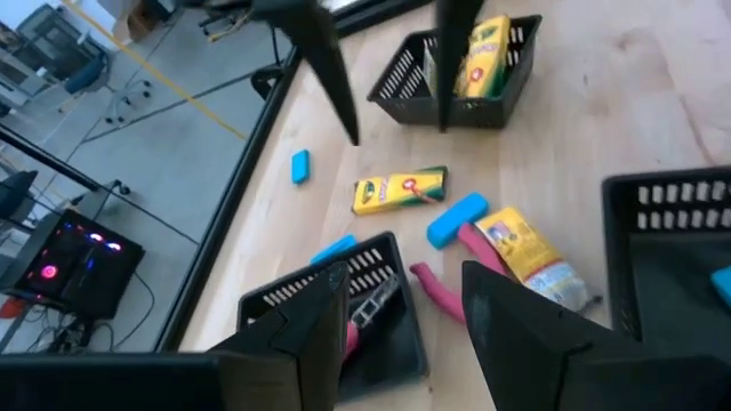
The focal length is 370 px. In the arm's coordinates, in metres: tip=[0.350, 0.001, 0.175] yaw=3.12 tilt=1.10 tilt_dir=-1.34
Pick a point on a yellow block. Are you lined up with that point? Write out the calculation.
Yellow block: pixel (525, 254)
Spot straight below the gripper: (510, 404)
Gap right in the picture ≈ 0.036 m
Gap up in the picture ≈ 0.091 m
Picture right, in the arm's axes = (cos(yaw), sin(yaw)) = (cos(3.12), sin(3.12)) = (-1.000, 0.022)
Picture up, in the arm's axes = (-sin(yaw), cos(yaw)) = (-0.022, -1.000)
Move = gap right × picture right + gap up × picture up = 0.036 × (-1.000, 0.022) + 0.091 × (-0.022, -1.000) = (-0.038, -0.090) m
Target = tip + move = (0.350, 0.001) + (-0.038, -0.090) = (0.312, -0.089) m
Distance to move = √((-0.038)² + (-0.090)²) = 0.098 m
Lined up (within 0.02 m)? 0.098 ≥ 0.02, so no
